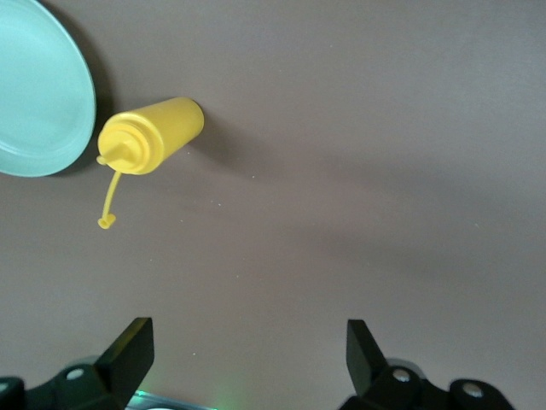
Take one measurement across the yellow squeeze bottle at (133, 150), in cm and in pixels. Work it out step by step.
Physical size ~ 4.5 cm
Edges: (106, 124), (153, 169)
Size in pixels = sqrt((153 - 106)**2 + (169 - 124)**2) = 65 px
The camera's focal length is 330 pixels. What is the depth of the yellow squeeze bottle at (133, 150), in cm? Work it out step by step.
Distance = focal length * physical size / size in pixels = 330 * 4.5 / 65 = 22.8 cm
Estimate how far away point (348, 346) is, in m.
0.145
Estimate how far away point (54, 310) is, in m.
0.511
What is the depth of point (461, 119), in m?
0.356
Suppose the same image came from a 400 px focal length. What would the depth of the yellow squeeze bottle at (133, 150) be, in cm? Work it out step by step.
Distance = focal length * physical size / size in pixels = 400 * 4.5 / 65 = 27.7 cm
